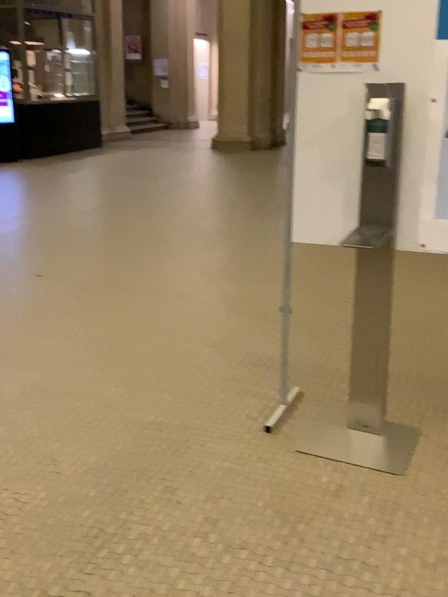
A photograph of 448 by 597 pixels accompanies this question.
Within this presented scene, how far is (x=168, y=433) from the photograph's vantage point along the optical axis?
9.81 ft

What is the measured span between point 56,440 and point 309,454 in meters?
0.98

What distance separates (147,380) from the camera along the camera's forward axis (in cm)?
349

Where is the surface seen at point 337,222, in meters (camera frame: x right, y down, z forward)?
(0.43, -0.29, 2.87)

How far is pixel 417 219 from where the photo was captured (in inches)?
109

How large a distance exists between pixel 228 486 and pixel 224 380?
0.92m

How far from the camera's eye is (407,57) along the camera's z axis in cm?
263

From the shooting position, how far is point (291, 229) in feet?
9.62

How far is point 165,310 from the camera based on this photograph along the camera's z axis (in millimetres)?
4442

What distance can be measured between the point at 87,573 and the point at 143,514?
336mm

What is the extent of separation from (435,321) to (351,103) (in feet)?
6.38

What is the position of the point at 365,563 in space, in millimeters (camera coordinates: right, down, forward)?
(409, 769, 2208)

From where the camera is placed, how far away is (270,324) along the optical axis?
4.22 meters

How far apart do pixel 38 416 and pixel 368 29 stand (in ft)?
6.55

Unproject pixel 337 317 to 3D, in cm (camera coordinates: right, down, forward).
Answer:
(66, 11, 437)

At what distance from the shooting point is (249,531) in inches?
92.8

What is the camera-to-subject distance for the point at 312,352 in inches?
151

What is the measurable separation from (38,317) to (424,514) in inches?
102
